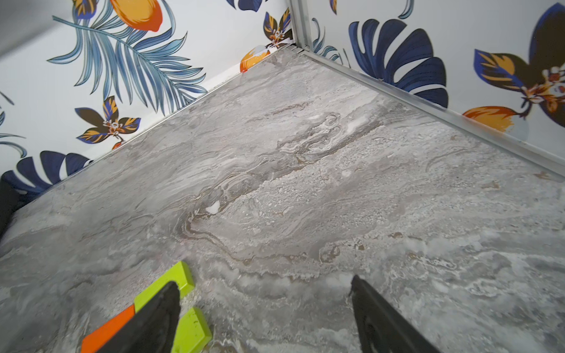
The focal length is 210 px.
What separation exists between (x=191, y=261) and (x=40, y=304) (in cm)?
23.6

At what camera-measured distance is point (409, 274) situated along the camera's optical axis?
190mm

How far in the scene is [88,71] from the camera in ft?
1.33

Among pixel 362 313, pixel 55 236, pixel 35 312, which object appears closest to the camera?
pixel 362 313

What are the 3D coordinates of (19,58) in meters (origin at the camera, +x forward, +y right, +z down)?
(0.354, -0.495, -0.207)

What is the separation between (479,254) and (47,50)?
0.70 m

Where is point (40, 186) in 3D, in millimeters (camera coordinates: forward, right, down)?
(478, -603, 23)

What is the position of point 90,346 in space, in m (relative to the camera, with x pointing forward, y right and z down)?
(0.203, -0.197, 0.163)

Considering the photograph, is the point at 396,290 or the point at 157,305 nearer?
the point at 157,305

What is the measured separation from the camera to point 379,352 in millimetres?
83

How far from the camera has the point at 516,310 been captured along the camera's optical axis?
163 millimetres

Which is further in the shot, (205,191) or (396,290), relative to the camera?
(205,191)

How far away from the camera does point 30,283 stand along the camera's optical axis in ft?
0.97

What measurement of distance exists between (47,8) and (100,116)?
7.63 inches

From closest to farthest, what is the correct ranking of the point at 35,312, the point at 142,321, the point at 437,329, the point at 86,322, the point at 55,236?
1. the point at 142,321
2. the point at 437,329
3. the point at 86,322
4. the point at 35,312
5. the point at 55,236

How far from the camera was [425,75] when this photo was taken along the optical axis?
0.33 meters

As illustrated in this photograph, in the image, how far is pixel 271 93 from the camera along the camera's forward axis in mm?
429

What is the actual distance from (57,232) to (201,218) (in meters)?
0.30

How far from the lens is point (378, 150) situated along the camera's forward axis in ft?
0.90

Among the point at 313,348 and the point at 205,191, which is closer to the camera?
the point at 313,348

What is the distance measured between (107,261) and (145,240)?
0.196ft

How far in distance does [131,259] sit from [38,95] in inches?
16.29

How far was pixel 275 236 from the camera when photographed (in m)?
0.24
